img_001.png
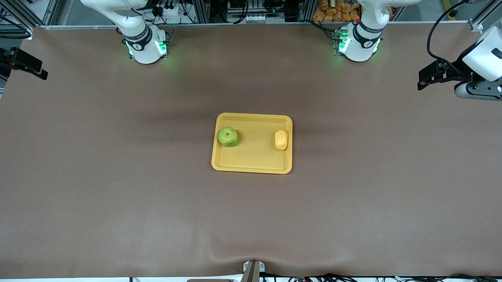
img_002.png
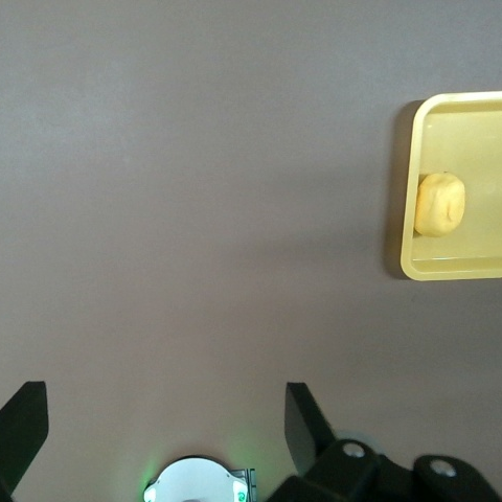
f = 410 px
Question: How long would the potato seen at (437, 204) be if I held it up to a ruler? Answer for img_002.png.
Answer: It measures roughly 3.5 inches.

